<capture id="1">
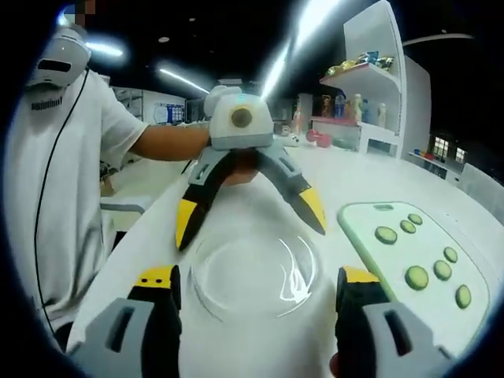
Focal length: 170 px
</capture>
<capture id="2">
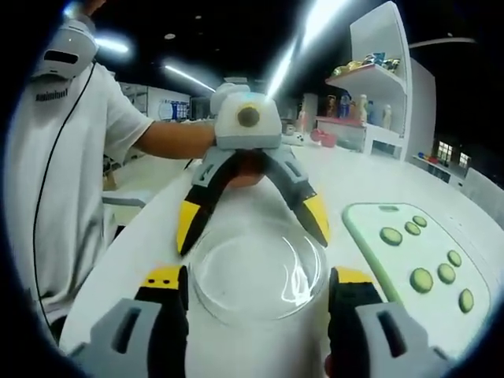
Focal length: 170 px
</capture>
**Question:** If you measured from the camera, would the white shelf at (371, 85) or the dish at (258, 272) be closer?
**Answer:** the dish

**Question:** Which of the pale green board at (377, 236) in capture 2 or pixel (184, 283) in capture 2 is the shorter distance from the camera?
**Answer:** pixel (184, 283) in capture 2

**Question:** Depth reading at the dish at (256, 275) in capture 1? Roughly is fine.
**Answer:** approx. 13 cm

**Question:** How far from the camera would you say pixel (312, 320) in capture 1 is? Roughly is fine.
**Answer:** approx. 9 cm

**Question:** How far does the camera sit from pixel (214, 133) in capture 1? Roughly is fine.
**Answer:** approx. 18 cm

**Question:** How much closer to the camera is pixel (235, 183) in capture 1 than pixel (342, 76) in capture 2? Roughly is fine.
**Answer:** 66 cm

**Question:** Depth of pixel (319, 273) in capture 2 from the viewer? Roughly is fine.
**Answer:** approx. 12 cm

